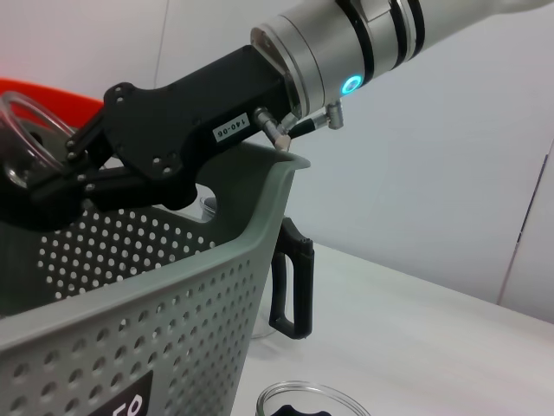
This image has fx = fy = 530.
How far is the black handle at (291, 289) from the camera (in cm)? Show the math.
Real size ≈ 10.5 cm
Endpoints: (290, 337), (293, 223)
Apparent size = sqrt((293 - 290)^2 + (337 - 223)^2) = 114 px
Distance from the camera = focal length * real size / apparent size = 530 * 10.5 / 114 = 48.8 cm
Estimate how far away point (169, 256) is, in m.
0.383
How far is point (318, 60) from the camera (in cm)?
27.5
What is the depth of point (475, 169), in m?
0.815
